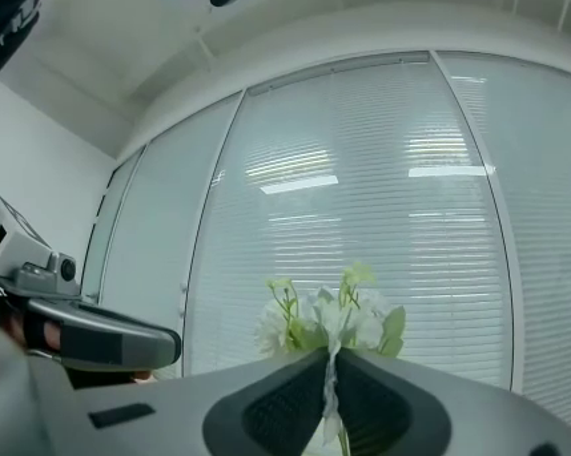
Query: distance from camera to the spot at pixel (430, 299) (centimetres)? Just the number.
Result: 40.5
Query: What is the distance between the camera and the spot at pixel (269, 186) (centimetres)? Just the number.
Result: 79.5
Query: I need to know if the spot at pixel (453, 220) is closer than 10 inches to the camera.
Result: No
